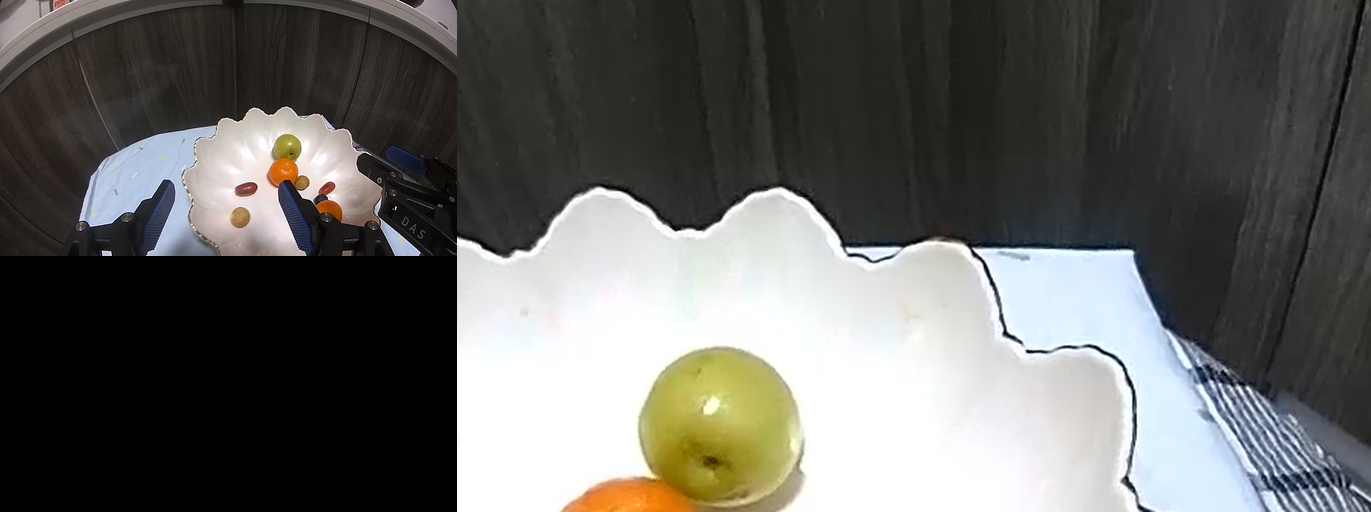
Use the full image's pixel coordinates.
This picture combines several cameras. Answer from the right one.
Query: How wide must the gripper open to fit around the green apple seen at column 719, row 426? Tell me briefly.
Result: 0.047 m wide.
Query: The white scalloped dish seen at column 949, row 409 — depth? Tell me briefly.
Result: It's roughly 0.270 m from the lens.
